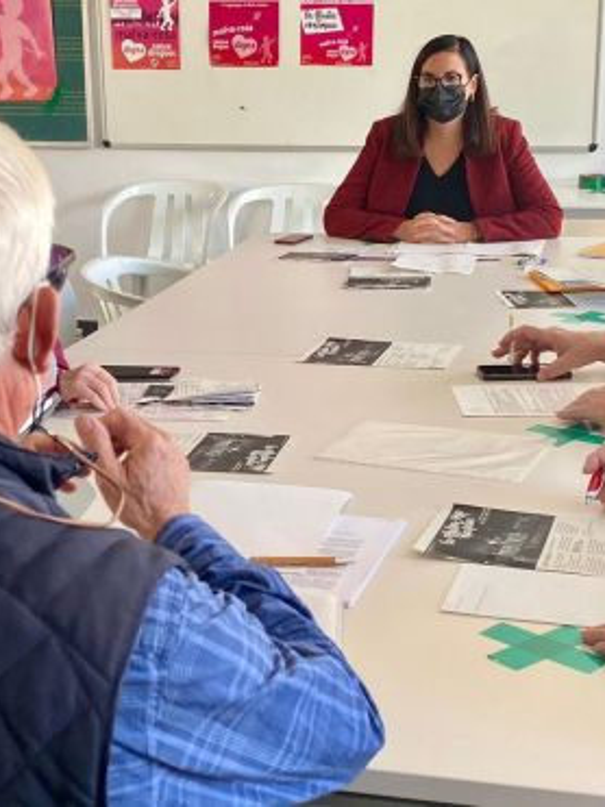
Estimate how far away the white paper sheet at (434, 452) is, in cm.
204.5
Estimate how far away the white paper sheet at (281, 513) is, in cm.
176.0
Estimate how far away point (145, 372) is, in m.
2.52
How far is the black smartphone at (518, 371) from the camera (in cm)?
247.9
